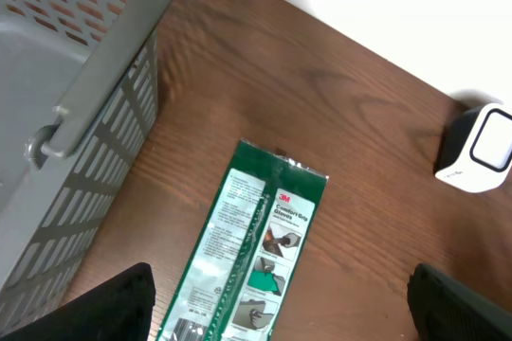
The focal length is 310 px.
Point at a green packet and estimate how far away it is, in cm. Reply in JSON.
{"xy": [237, 276], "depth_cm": 39.6}
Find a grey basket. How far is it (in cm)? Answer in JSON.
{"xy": [66, 99], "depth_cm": 13.7}
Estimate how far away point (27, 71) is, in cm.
36.0
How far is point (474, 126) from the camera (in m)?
0.456
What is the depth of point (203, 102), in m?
0.437
